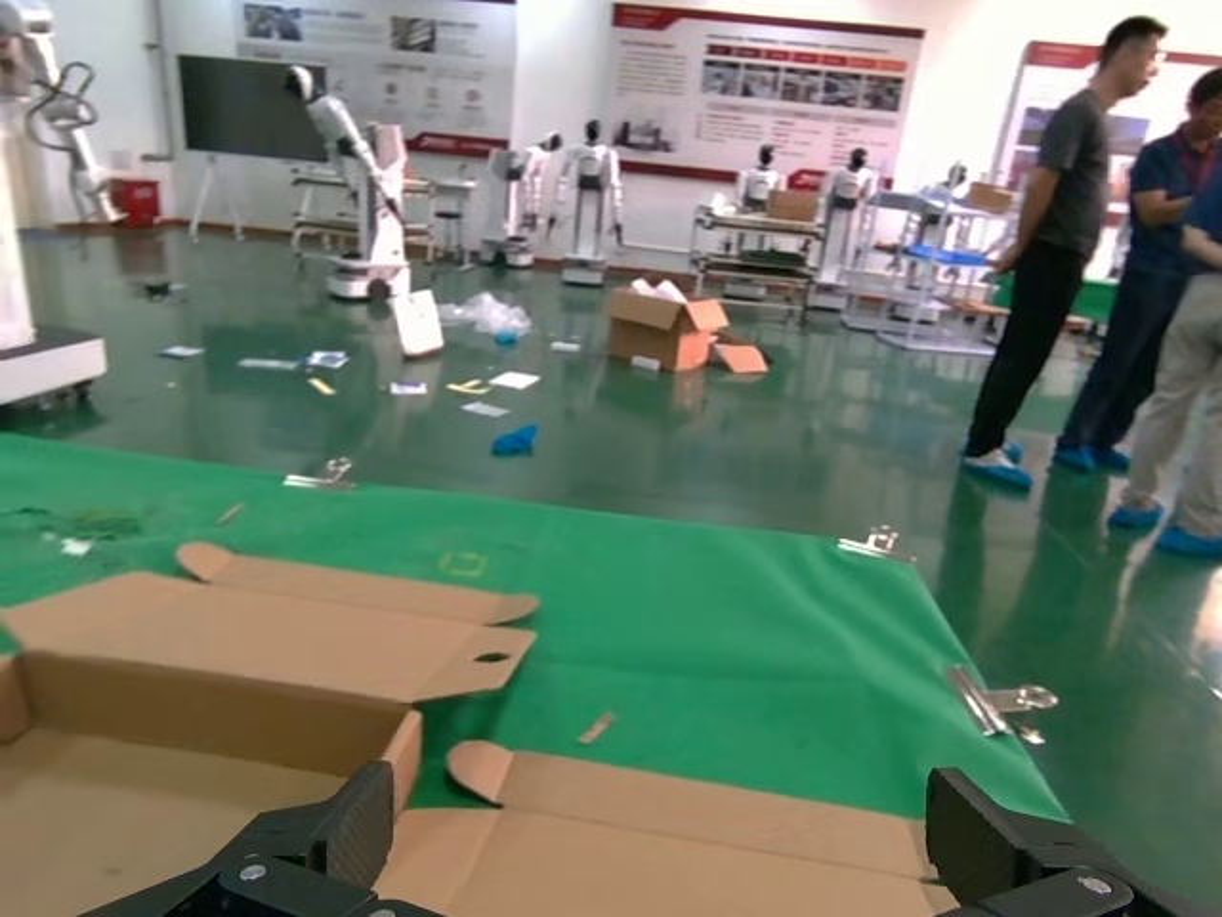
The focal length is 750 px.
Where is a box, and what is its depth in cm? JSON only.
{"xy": [669, 333], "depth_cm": 426.9}
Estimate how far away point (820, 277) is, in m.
6.036
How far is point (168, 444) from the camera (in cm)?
277.8
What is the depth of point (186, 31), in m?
6.042
